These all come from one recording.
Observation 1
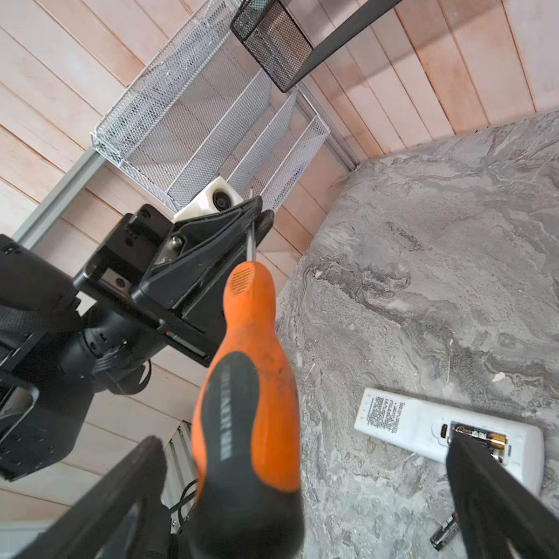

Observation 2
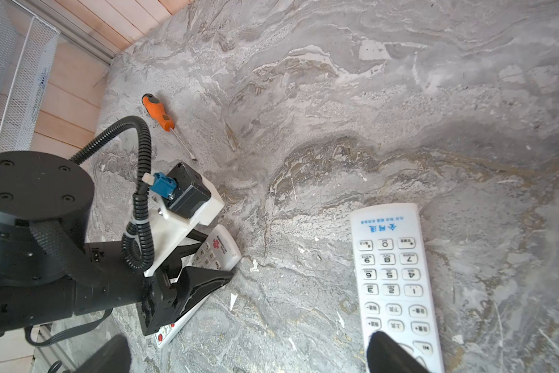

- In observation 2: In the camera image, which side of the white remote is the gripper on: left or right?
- left
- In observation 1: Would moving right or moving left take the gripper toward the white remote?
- right
